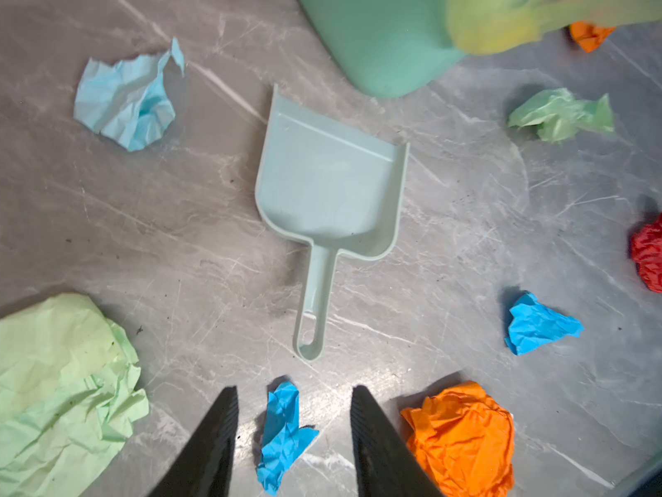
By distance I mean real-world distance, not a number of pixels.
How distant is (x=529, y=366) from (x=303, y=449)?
0.25 meters

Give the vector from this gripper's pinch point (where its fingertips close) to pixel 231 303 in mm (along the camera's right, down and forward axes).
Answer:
(-63, -10, 110)

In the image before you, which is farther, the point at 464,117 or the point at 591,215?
the point at 591,215

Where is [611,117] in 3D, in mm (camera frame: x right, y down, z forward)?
(287, -127, 330)

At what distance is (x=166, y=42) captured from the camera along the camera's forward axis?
196 millimetres

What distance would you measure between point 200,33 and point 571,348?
0.47m

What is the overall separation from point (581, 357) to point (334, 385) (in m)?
0.30

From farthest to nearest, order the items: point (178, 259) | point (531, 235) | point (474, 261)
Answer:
1. point (531, 235)
2. point (474, 261)
3. point (178, 259)

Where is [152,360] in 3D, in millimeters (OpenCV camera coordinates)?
(-127, 74, 182)

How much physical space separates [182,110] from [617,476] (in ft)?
1.88

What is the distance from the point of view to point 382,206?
262mm

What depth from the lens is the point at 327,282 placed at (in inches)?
8.20

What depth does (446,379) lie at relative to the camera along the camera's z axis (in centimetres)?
27.9

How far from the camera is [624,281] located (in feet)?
1.30

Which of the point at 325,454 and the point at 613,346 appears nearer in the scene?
the point at 325,454

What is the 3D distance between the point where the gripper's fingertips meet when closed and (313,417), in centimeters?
15.3

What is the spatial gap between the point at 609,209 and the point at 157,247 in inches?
20.17

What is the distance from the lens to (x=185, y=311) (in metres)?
0.19

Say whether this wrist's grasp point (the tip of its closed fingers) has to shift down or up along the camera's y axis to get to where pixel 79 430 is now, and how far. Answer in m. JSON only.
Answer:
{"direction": "down", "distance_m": 0.058}

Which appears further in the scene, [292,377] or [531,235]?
[531,235]

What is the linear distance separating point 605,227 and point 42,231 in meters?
0.57

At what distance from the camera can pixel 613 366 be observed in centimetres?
37.5

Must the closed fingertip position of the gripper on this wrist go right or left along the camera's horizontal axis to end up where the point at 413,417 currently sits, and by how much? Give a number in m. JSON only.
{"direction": "right", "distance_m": 0.079}

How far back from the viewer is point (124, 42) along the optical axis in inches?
7.26

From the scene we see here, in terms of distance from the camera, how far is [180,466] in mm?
65

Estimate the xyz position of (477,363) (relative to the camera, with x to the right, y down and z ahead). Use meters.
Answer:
(0.139, 0.105, 0.295)

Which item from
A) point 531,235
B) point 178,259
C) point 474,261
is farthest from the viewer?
point 531,235
